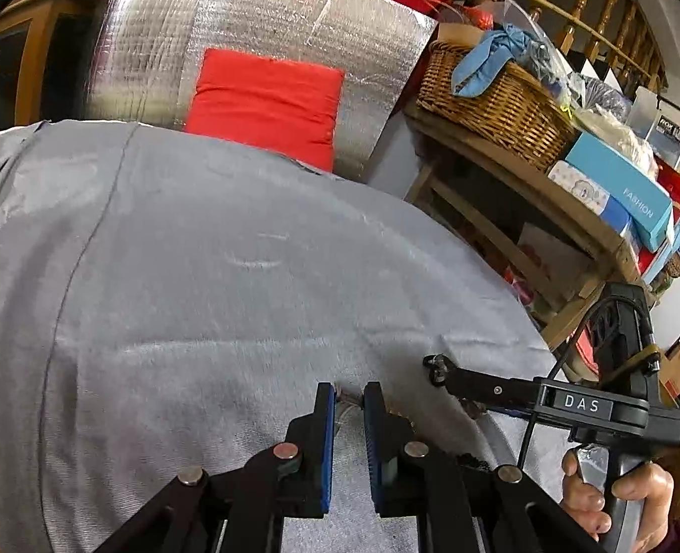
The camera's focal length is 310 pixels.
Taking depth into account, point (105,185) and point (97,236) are 0.123 m apart.
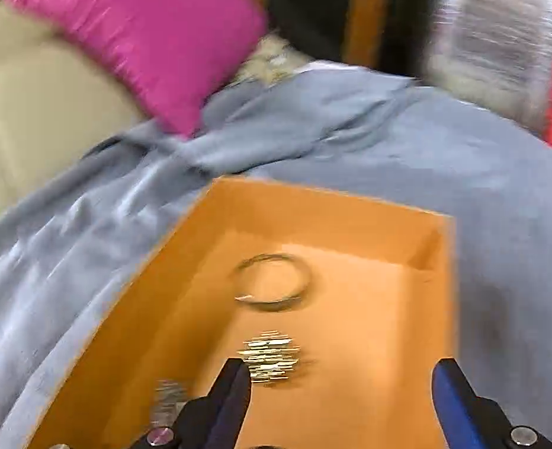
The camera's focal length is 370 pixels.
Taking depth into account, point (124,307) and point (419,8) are 1.021 m apart.
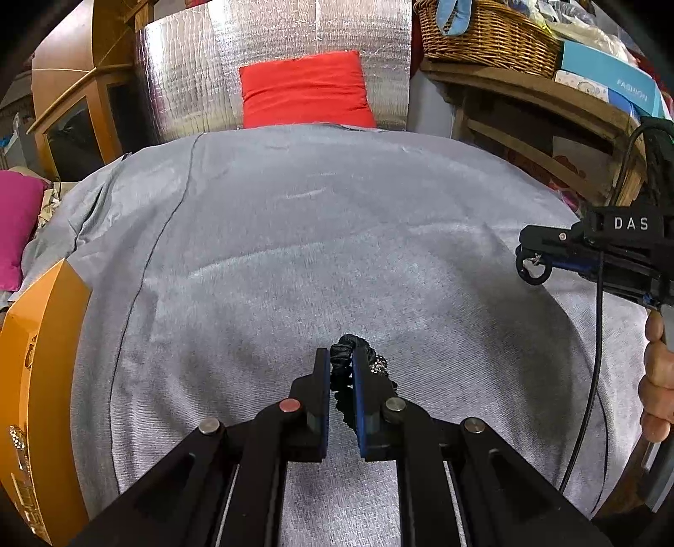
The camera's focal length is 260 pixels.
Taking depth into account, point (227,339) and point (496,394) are 0.199 m apart.
